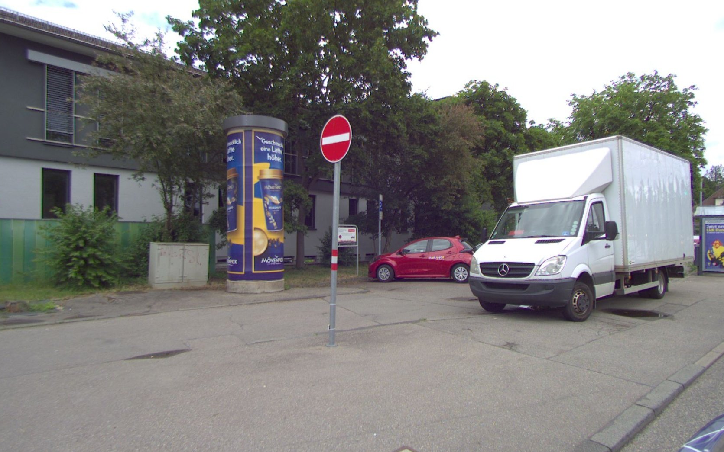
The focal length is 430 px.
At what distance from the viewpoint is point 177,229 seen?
43.0ft

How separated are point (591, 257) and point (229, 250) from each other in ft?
25.6

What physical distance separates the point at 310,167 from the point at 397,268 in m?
5.60

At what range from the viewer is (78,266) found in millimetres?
10253

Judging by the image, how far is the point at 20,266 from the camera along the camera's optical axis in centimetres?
1117

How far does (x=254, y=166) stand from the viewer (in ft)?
33.8

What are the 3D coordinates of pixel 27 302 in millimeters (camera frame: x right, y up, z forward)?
(-6402, -1402, 8057)

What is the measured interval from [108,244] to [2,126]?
19.2 feet

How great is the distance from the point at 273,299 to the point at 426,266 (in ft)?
20.5

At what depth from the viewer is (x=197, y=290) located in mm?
10401

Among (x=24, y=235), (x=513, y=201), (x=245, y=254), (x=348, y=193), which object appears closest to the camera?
(x=513, y=201)

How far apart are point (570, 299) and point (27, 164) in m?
15.8

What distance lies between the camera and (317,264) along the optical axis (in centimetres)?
1913

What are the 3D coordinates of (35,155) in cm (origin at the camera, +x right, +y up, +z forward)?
(-1046, 219, 1355)

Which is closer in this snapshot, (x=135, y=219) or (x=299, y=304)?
(x=299, y=304)

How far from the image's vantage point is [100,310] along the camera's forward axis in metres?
8.23

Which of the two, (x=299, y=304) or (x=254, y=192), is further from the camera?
(x=254, y=192)

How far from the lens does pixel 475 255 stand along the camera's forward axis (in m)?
8.56

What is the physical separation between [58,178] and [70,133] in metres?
2.97

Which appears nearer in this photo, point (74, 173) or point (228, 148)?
point (228, 148)

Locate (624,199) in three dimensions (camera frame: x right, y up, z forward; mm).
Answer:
(5139, 495, 8587)

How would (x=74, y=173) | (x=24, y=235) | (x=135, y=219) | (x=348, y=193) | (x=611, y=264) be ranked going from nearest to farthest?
(x=611, y=264) → (x=24, y=235) → (x=74, y=173) → (x=135, y=219) → (x=348, y=193)

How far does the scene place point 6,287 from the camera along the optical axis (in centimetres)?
1005
